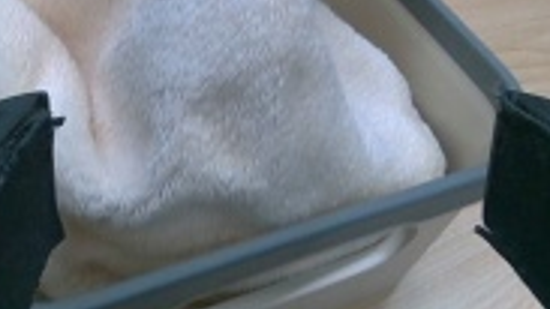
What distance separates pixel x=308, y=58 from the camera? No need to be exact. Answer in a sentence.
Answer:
Seen from the camera, pixel x=308, y=58 lies at a depth of 6 in.
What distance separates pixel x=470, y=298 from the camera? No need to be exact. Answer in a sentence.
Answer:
Seen from the camera, pixel x=470, y=298 lies at a depth of 11 in.
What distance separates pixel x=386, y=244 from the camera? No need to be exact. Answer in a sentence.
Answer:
Seen from the camera, pixel x=386, y=244 lies at a depth of 8 in.
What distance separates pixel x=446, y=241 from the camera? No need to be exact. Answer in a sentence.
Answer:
Seen from the camera, pixel x=446, y=241 lies at a depth of 11 in.
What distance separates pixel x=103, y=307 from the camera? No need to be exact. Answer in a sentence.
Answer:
Seen from the camera, pixel x=103, y=307 lies at a depth of 6 in.
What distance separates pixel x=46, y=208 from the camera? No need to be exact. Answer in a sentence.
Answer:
Seen from the camera, pixel x=46, y=208 lies at a depth of 4 in.
